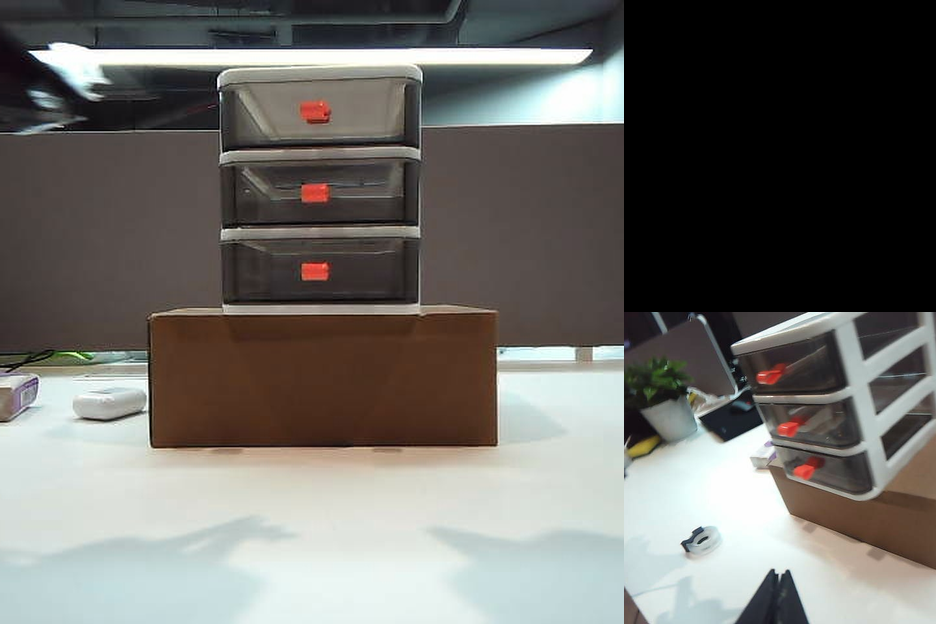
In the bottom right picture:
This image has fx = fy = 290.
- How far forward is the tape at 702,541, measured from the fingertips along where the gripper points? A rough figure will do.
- Looks like 11 in.
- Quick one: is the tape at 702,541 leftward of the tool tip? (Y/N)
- Y
